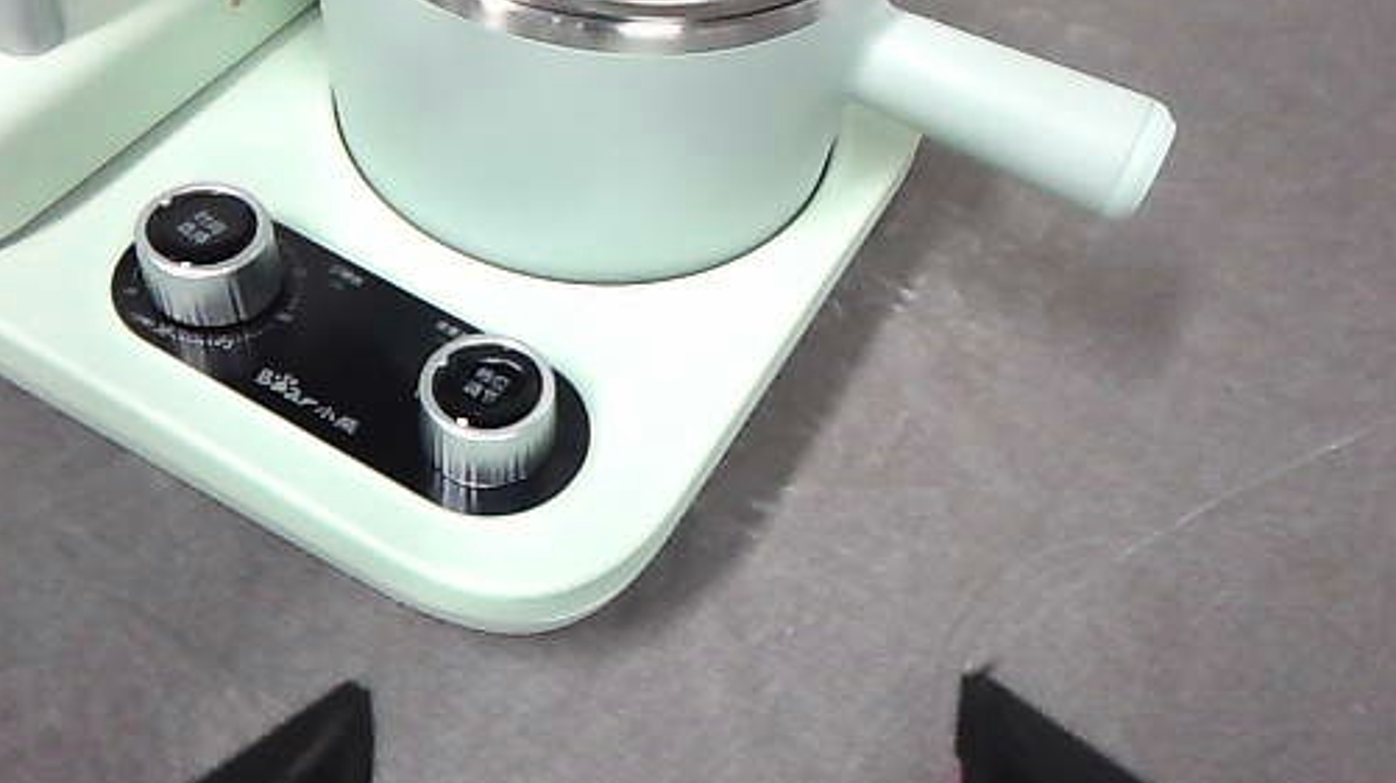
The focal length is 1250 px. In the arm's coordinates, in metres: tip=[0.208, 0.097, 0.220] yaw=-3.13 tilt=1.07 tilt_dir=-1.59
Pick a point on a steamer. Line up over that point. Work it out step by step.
Steamer: at (586, 115)
Going straight down, the gripper lands: below the picture
Error right in the picture ≈ -0.015 m
Error up in the picture ≈ 0.190 m
Picture right, in the arm's axes = (cos(yaw), sin(yaw)) = (cos(-3.13), sin(-3.13)) = (-1.000, -0.012)
Picture up, in the arm's axes = (-sin(yaw), cos(yaw)) = (0.012, -1.000)
Move = error right · picture right + error up · picture up = -0.015 · (-1.000, -0.012) + 0.190 · (0.012, -1.000) = (0.017, -0.190) m
Target = tip + move = (0.208, 0.097) + (0.017, -0.190) = (0.225, -0.093) m
Length of the move = √(0.017² + (-0.190)²) = 0.191 m
Lined up before the move (within 0.02 m)? 0.191 ≥ 0.02, so no
